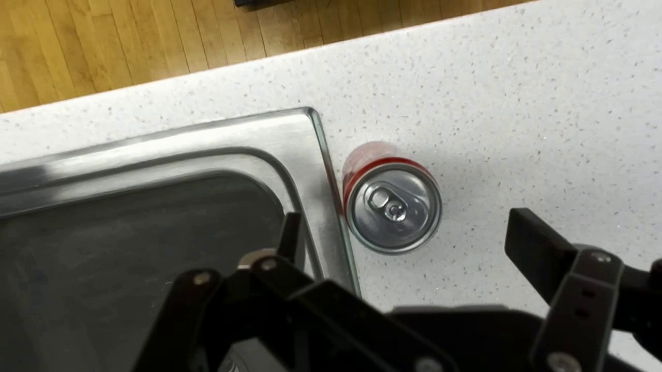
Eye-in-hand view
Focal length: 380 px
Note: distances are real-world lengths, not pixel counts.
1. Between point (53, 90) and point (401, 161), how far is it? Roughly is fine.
Roughly 131 centimeters.
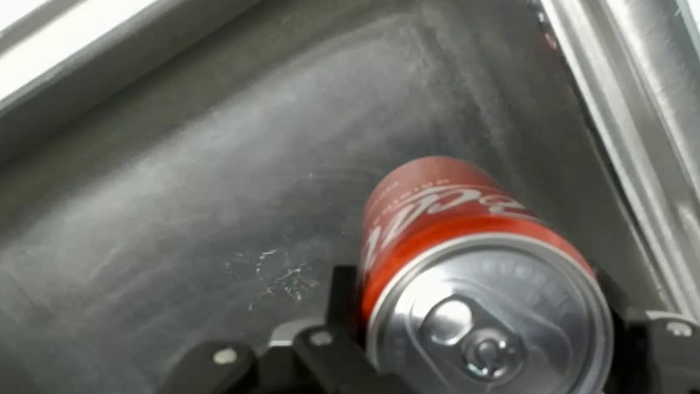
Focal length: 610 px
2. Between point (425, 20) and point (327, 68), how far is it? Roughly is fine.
Roughly 6 centimeters.
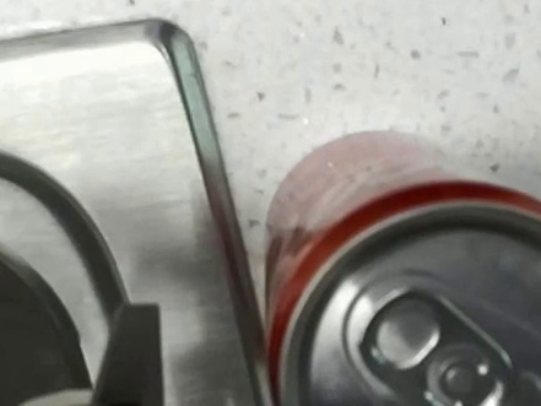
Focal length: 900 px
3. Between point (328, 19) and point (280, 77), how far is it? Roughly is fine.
Roughly 2 centimeters.
